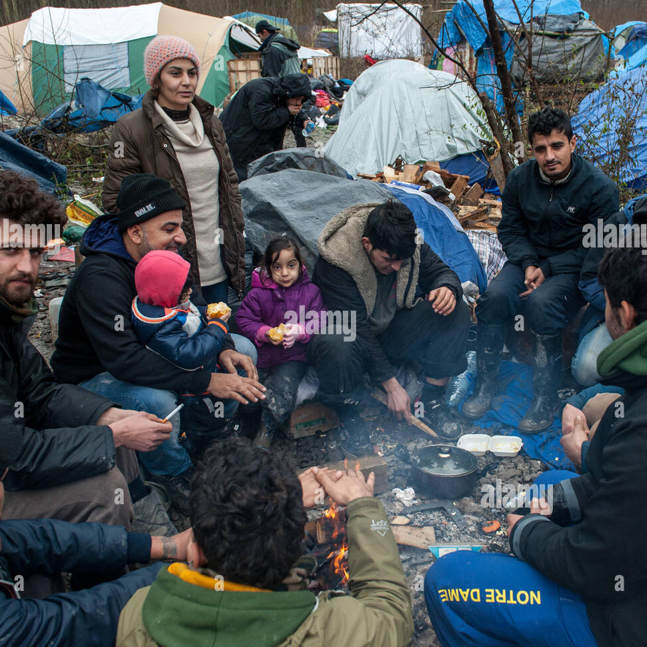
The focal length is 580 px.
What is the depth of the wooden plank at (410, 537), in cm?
323.2
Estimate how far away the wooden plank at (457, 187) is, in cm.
673.4
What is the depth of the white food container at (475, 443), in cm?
399.2
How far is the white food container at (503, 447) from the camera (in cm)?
394.7
